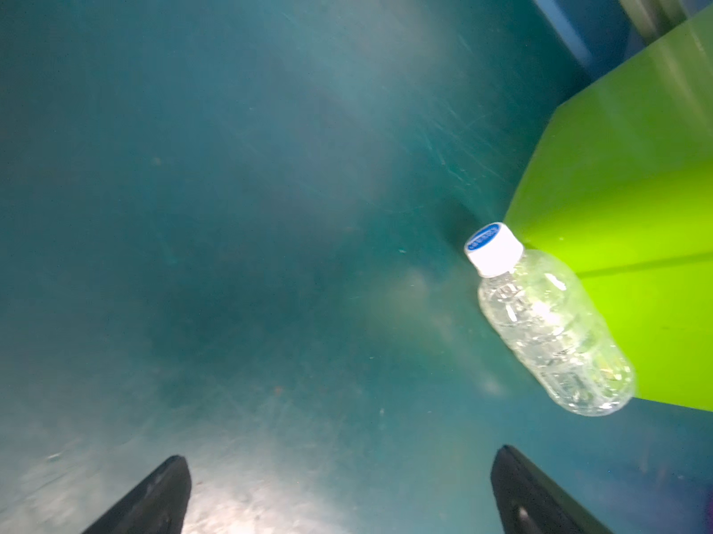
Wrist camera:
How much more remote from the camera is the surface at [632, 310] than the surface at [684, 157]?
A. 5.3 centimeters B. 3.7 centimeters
B
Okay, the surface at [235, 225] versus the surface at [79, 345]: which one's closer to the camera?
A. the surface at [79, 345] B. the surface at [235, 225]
A
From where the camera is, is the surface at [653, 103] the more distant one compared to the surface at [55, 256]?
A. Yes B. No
A
